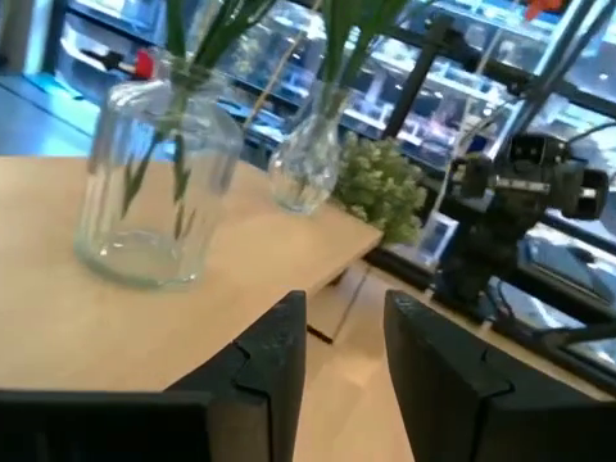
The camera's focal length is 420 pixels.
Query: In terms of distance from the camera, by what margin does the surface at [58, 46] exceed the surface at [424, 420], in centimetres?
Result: 380.1 cm
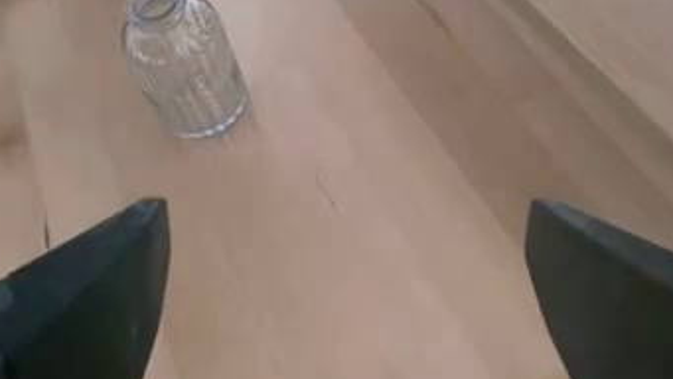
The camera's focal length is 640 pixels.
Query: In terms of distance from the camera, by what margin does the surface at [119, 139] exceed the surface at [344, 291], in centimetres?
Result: 6.8 cm
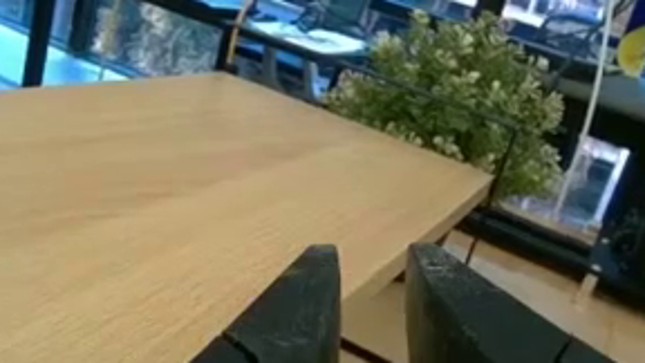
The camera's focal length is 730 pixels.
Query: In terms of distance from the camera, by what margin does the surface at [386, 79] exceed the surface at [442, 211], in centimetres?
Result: 19.9 cm
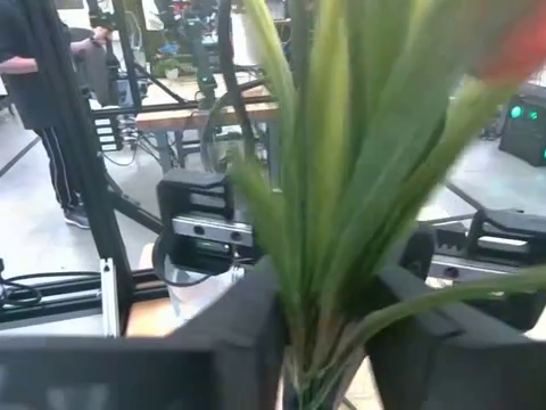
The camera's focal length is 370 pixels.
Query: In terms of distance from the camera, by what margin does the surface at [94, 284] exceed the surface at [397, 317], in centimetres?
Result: 65.7 cm
